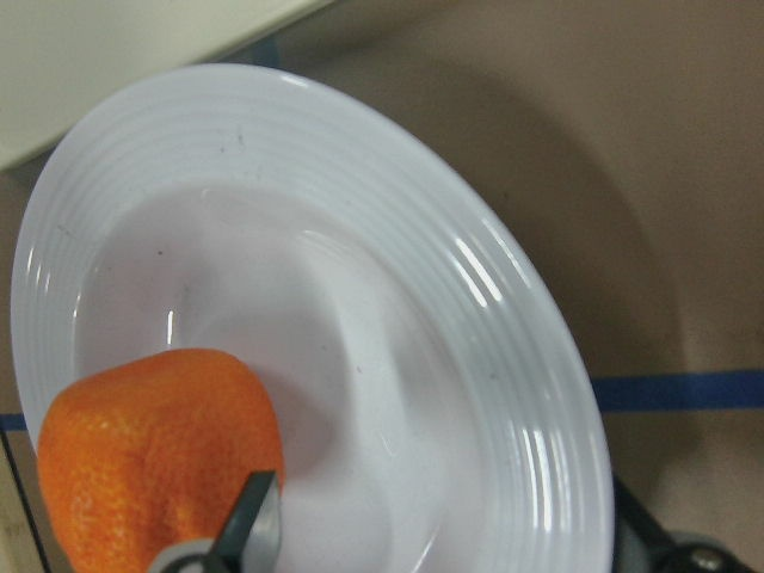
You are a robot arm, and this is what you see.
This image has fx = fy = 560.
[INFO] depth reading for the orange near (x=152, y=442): 0.143 m
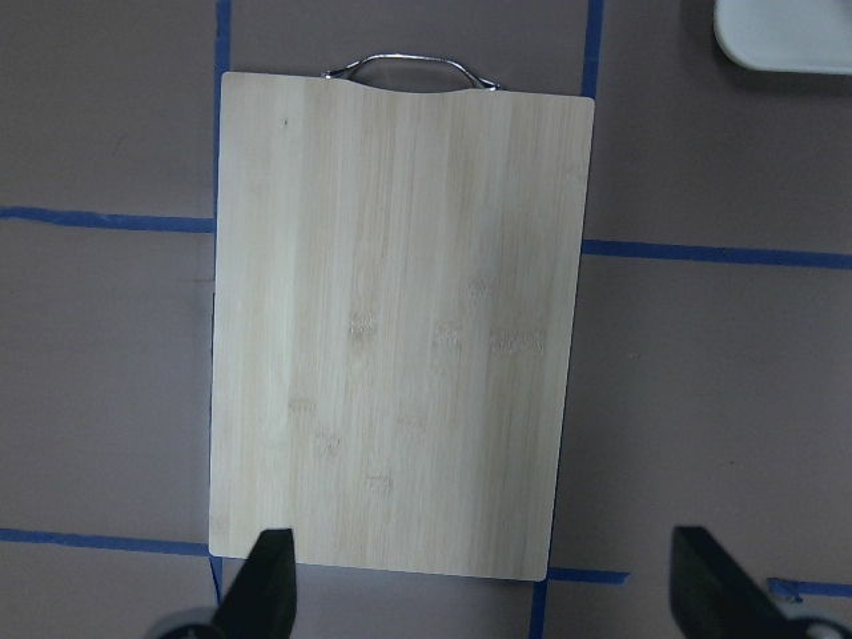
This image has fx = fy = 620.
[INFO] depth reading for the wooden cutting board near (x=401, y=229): 0.410 m
